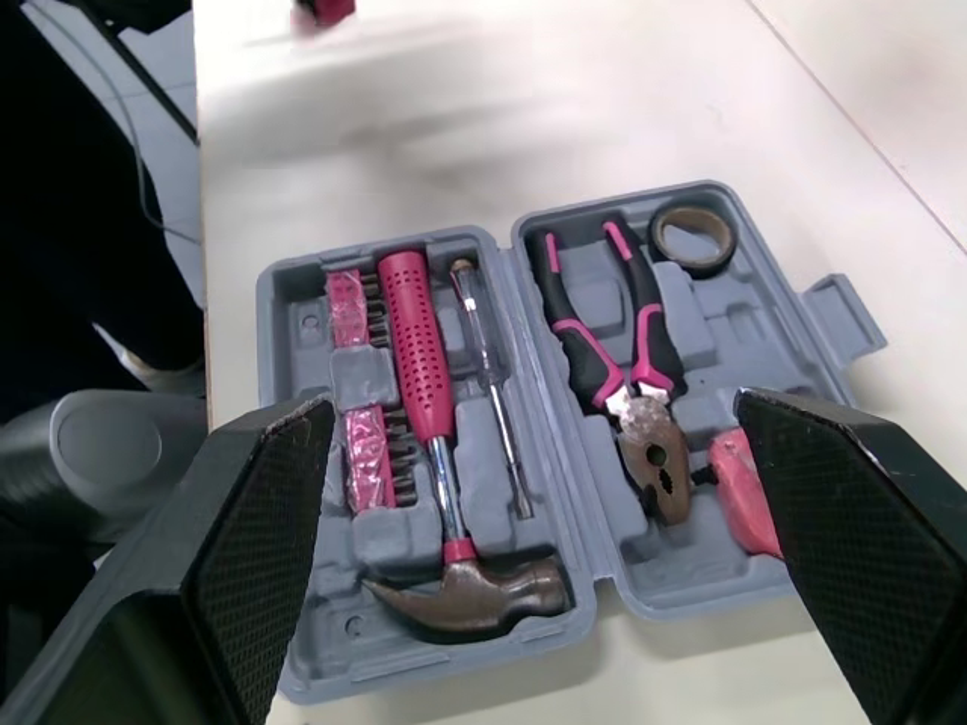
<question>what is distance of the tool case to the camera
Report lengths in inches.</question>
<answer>10.7</answer>
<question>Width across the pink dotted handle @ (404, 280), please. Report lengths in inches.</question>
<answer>0.9</answer>
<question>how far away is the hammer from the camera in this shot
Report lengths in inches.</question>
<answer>8.6</answer>
